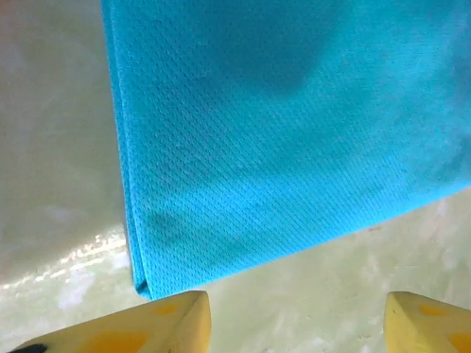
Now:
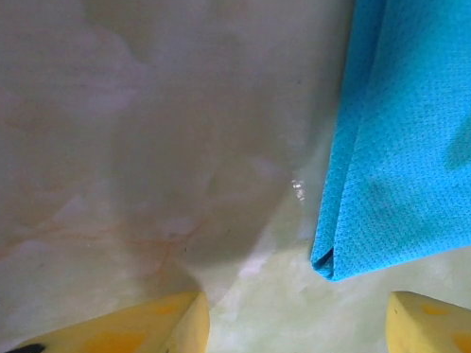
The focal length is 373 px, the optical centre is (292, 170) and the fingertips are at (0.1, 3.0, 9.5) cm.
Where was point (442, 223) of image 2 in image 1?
[254, 238]
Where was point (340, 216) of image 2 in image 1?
[139, 245]
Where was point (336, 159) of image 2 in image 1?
[126, 198]
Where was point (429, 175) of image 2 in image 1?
[223, 199]
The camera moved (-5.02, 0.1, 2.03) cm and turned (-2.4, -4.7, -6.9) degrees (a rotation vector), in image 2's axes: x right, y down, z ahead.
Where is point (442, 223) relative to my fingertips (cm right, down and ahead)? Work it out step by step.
Same point in image 1: (254, 238)
Lens distortion: small
With the camera's turn undone = (254, 238) rotated by (2.4, 4.7, 6.9) degrees = (278, 219)
Parallax in x = 278 - 442 = -164 px
Pixels from centre = 278 - 292 = -14 px
Depth = (focal length * move right - pixels from centre * move ahead) / parallax = (373 * (-5.02) - (-14) * 2.03) / (-164) = (-1872.46 - (-28.42)) / (-164) = -1844.04 / (-164) = 11.2 cm
Right of the camera = (x - centre x) * depth / focal length = (442 - 292) * 11.2 / 373 = 4.5 cm
Down from the camera = (y - centre y) * depth / focal length = (223 - 170) * 11.2 / 373 = 1.6 cm
Offset = (right, down, depth) - fingertips = (4.5, 1.6, 11.2) - (0.1, 3.0, 9.5) = (4.4, -1.4, 1.7) cm
If I closed now, would that point be between the fingertips? no
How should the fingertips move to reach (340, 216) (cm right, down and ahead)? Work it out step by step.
Same point in image 1: (139, 245)
Lens distortion: small
With the camera's turn undone = (139, 245) rotated by (2.4, 4.7, 6.9) degrees = (168, 211)
Parallax in x = 168 - 340 = -172 px
Pixels from centre = 168 - 292 = -124 px
Depth = (focal length * move right - pixels from centre * move ahead) / parallax = (373 * (-5.02) - (-124) * 2.03) / (-172) = (-1872.46 - (-251.72)) / (-172) = -1620.74 / (-172) = 9.4 cm
Right of the camera = (x - centre x) * depth / focal length = (340 - 292) * 9.4 / 373 = 1.2 cm
Down from the camera = (y - centre y) * depth / focal length = (216 - 170) * 9.4 / 373 = 1.2 cm
Offset = (right, down, depth) - fingertips = (1.2, 1.2, 9.4) - (0.1, 3.0, 9.5) = (1.1, -1.8, -0.1) cm
If I closed now, would that point be between the fingertips? maybe
